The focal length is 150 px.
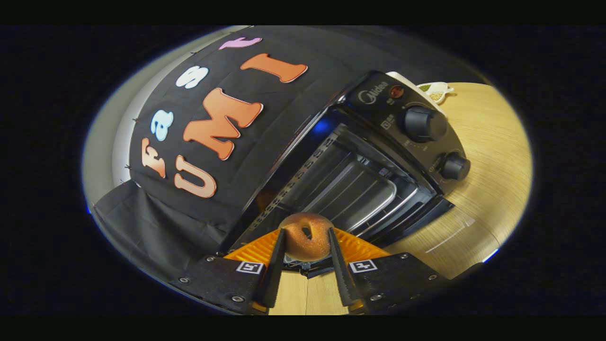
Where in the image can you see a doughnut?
[307,235]

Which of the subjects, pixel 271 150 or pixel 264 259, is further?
pixel 271 150

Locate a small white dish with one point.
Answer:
(436,91)

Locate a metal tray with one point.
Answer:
(350, 194)

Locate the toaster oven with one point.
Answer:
(360, 166)

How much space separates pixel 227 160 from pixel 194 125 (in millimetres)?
283

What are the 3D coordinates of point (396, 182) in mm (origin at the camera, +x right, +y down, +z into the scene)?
(106, 8, 163)

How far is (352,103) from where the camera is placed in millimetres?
101

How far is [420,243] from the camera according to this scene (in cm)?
12.0

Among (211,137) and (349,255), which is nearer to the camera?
(349,255)

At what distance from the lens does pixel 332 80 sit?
56.0 centimetres

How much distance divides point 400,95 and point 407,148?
54 mm

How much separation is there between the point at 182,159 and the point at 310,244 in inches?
33.69

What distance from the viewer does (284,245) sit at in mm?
121

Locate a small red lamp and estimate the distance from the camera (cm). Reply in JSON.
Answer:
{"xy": [396, 91], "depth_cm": 9.3}

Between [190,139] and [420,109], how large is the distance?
869mm

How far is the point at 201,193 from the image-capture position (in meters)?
0.721

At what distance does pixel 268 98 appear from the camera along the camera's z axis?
583 millimetres

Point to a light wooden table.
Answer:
(492, 156)

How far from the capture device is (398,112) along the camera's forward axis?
10.0 centimetres

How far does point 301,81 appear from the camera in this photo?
1.839 ft

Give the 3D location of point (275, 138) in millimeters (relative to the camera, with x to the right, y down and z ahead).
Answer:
(-142, -193, 654)

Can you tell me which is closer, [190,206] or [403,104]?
[403,104]
